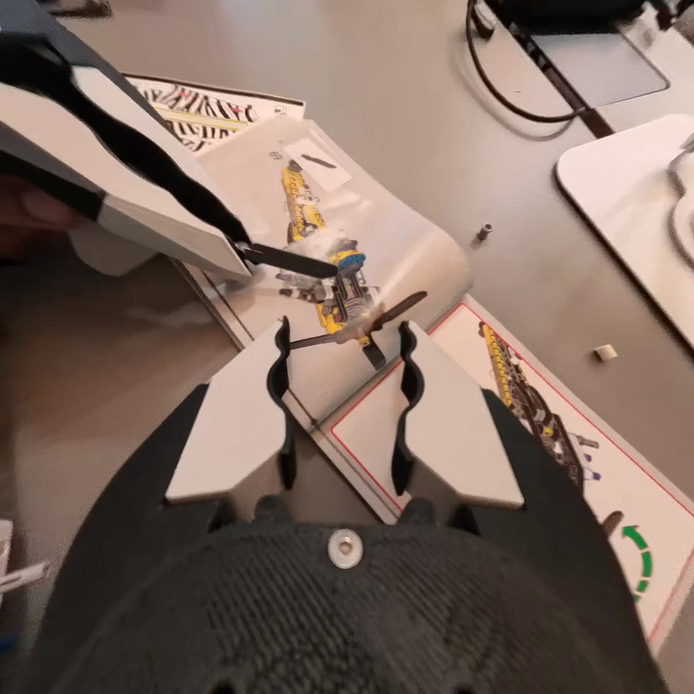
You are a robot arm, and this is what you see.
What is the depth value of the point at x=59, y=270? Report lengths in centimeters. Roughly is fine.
17 centimeters
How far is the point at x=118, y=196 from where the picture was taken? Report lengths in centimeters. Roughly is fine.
11 centimeters
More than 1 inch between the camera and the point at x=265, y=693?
yes
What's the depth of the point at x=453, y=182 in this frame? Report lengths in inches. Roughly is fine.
8 inches
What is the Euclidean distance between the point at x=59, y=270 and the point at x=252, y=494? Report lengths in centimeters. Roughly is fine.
19 centimeters
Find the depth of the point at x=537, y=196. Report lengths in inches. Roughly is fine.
8 inches
